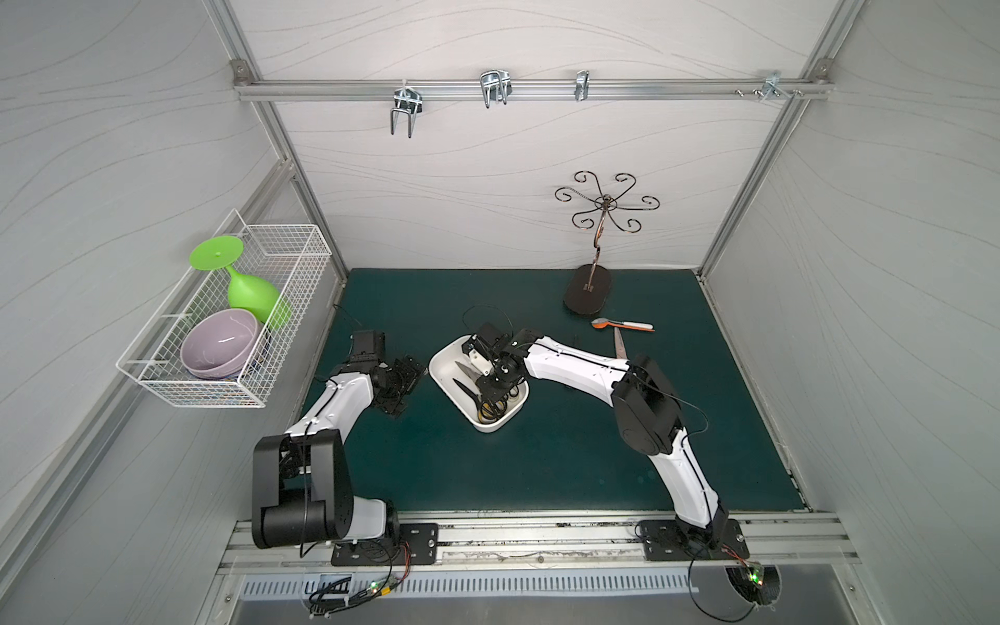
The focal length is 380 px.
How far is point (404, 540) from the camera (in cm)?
75.3
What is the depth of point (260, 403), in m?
0.594
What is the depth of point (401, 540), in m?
0.754
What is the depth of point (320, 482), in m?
0.436
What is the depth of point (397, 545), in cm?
68.6
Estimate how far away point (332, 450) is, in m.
0.444
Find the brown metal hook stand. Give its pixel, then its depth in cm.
(581, 296), 117.1 cm
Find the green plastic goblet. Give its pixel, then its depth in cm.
(265, 301), 64.2 cm
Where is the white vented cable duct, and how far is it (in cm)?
(275, 585), 71.6 cm
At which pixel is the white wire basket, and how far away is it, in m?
(248, 303), 0.647 m
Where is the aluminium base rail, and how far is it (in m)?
(469, 542), 0.767 m
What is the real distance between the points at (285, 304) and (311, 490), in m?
0.343
